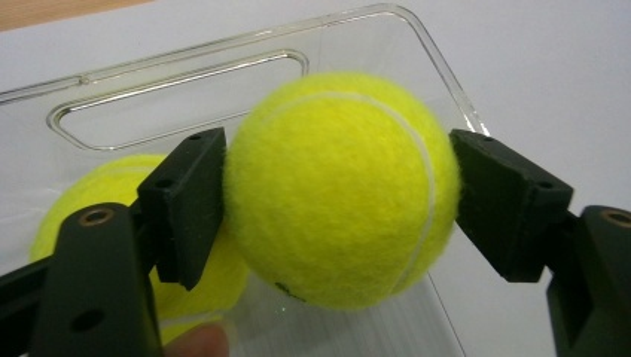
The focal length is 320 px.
the tennis ball at (338, 188) distance from lens = 7.6 centimeters.
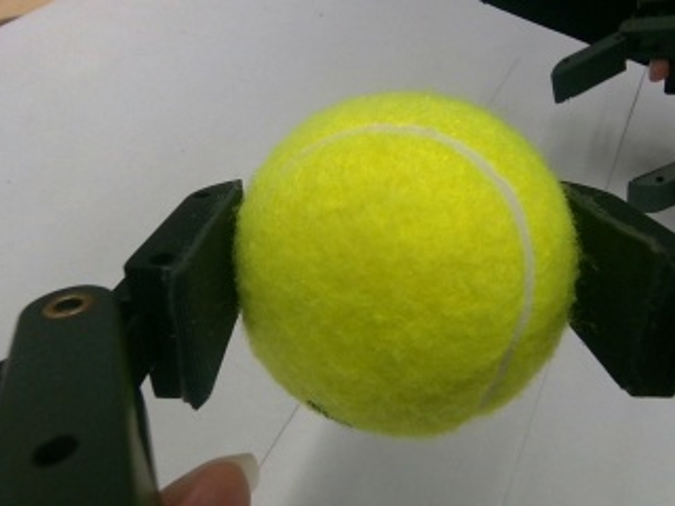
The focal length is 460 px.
the ball at (399, 258) distance from lens = 7.4 centimeters.
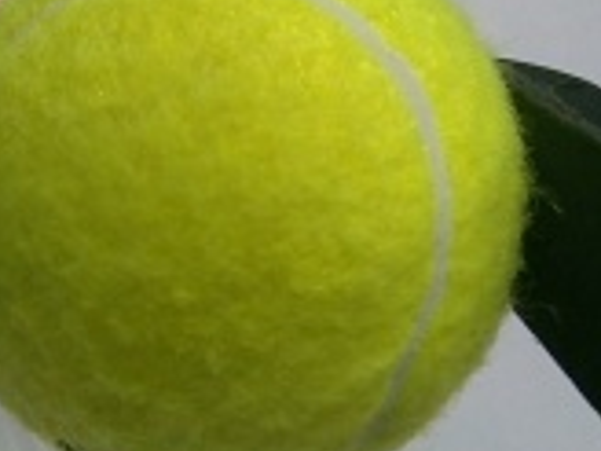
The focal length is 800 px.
the ball at (218, 192) distance from lens = 7.4 centimeters.
